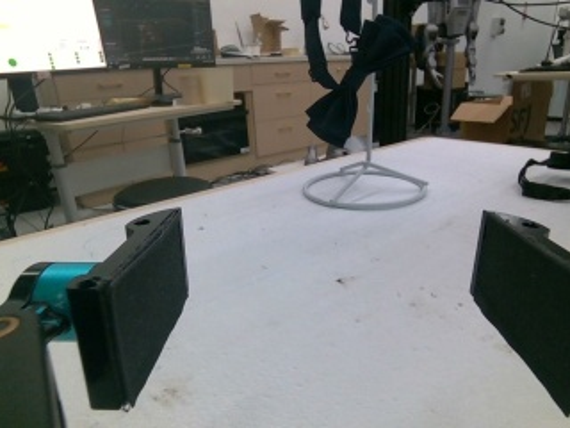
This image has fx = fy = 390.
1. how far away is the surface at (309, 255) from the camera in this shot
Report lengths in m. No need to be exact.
It's roughly 0.29 meters from the lens.
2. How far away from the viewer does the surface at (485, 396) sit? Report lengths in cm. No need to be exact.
16 centimeters, roughly.
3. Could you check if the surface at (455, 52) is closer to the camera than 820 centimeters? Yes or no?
Yes.
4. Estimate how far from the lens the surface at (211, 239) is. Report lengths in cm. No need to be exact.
32 centimeters, roughly.
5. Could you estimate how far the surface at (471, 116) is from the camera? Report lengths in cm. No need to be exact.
Estimated at 215 centimeters.
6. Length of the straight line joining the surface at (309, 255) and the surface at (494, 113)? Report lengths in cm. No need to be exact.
That's roughly 219 centimeters.
